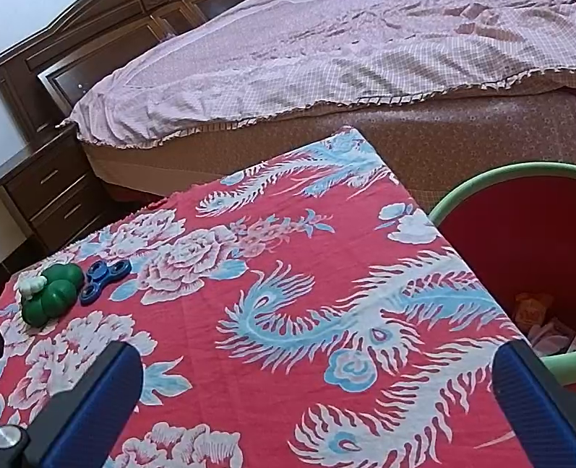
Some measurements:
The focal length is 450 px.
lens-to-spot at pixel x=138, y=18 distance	2217 mm
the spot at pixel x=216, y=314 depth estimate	367 mm
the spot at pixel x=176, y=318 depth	382 mm
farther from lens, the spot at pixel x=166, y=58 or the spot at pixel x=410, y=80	The spot at pixel x=166, y=58
